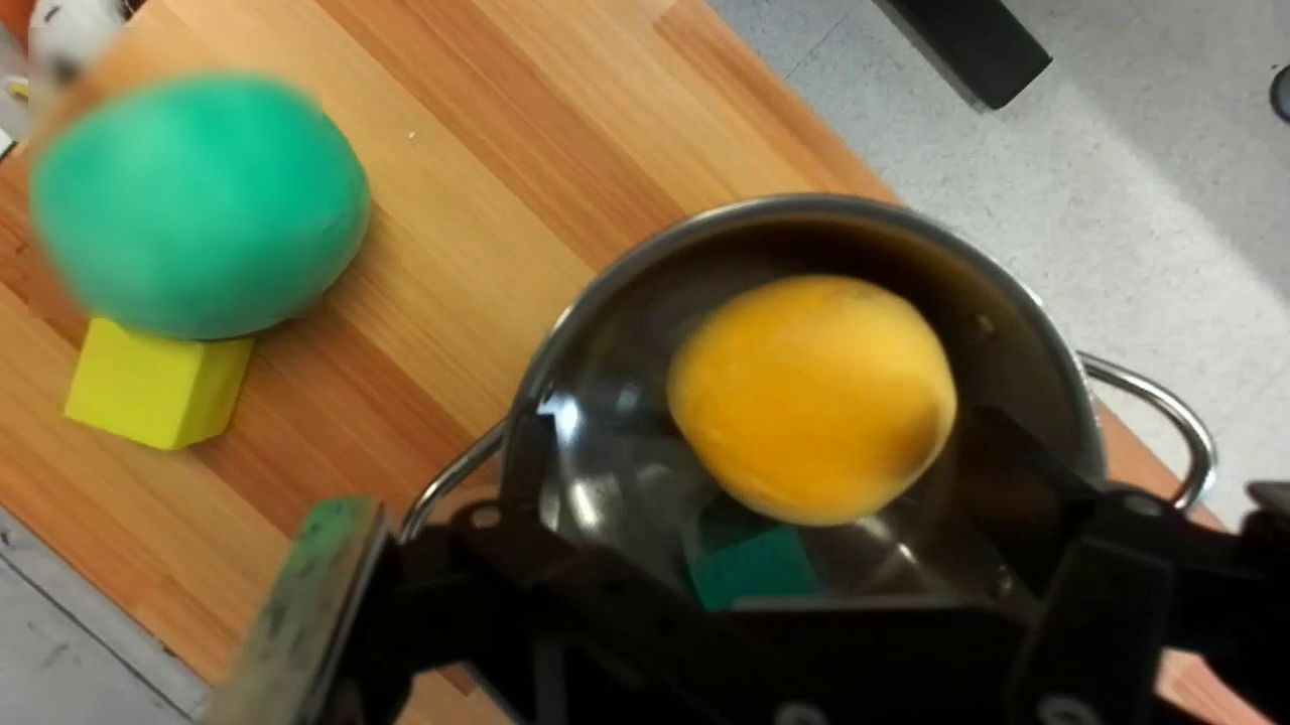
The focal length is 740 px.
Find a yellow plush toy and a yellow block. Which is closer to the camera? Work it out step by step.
Yellow plush toy: at (812, 397), depth ≈ 16.4 cm
Yellow block: at (150, 389), depth ≈ 18.8 cm
Depths: 16.4 < 18.8
Closer to the camera: yellow plush toy
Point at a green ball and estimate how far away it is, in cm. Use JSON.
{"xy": [203, 207], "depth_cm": 15.7}
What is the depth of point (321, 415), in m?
0.22
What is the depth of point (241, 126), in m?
0.16
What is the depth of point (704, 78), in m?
0.21
